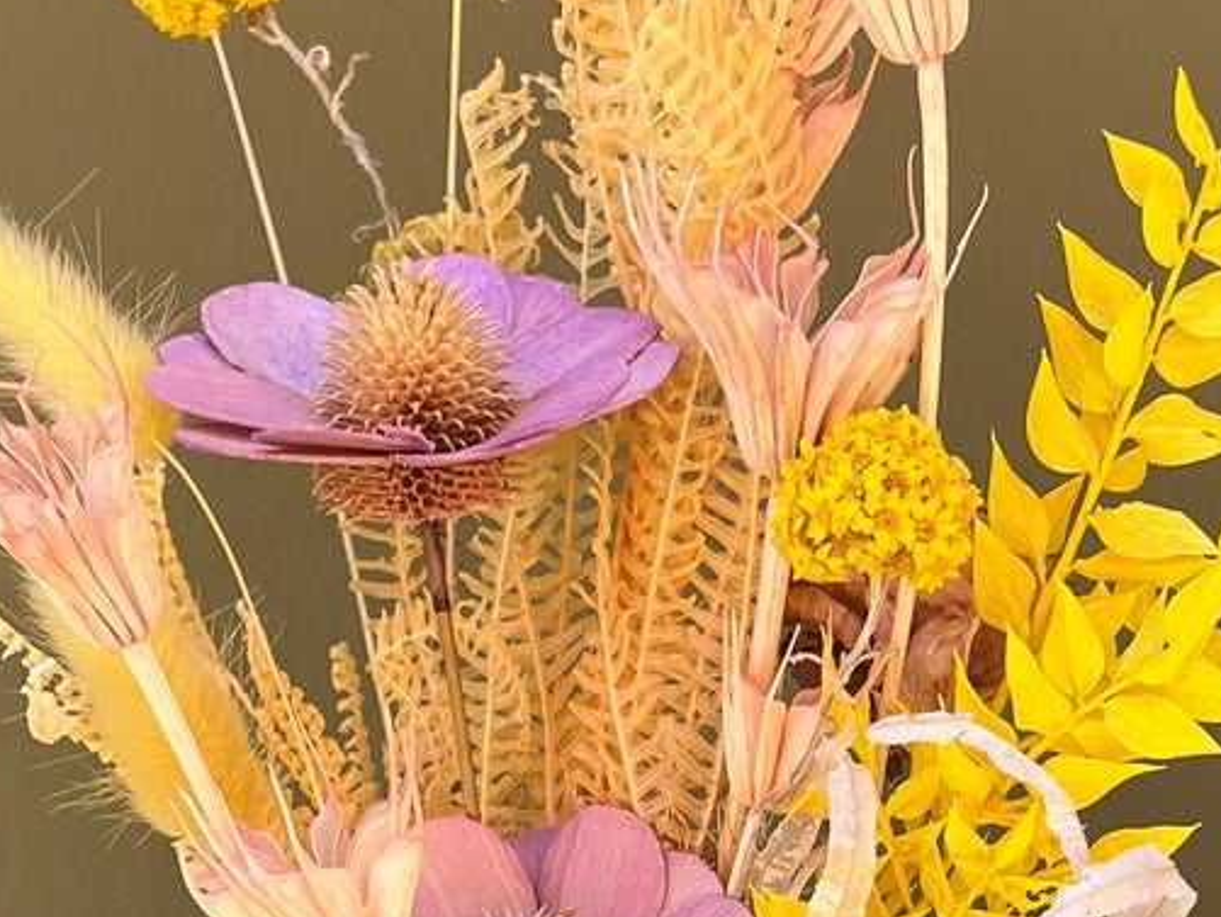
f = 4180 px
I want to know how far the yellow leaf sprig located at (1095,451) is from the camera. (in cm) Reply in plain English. Looks like 75.5 centimeters.
